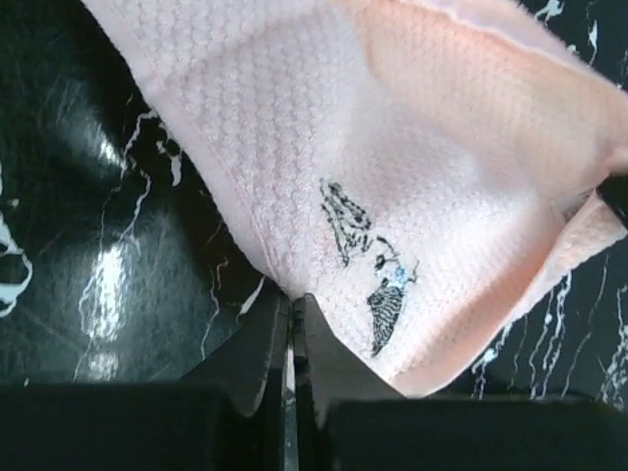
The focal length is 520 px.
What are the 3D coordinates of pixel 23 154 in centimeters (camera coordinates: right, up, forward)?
(-10.2, 2.8, 17.9)

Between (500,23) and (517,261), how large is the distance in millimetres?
105

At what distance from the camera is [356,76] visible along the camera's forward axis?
20.5cm

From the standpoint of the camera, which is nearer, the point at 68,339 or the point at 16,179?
the point at 16,179

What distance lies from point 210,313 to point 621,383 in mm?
380

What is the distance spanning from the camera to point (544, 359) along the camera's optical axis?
1.226 ft

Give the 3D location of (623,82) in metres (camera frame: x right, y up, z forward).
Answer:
(0.197, 0.098, 0.336)

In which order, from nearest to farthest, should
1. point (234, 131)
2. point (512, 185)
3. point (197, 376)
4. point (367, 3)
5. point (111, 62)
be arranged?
point (197, 376)
point (234, 131)
point (111, 62)
point (367, 3)
point (512, 185)

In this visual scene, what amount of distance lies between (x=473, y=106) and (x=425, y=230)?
6.5 centimetres

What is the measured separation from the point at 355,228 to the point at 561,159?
11.4 cm

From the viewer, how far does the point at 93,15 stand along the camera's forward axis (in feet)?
0.545

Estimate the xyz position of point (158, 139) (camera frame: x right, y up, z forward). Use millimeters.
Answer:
(-61, 37, 202)

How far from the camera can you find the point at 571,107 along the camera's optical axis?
237 millimetres

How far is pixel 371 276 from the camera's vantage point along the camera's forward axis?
0.197m

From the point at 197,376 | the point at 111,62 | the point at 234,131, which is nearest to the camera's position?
the point at 197,376

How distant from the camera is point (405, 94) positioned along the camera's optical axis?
0.220 meters

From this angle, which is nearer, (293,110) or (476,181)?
(293,110)

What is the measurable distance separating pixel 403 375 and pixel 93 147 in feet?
0.497

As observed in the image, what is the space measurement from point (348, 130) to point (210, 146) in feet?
0.194

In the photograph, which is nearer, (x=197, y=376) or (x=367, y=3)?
(x=197, y=376)

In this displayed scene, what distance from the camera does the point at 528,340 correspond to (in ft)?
1.176

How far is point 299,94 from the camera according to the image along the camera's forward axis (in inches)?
6.94

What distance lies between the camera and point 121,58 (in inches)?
7.36
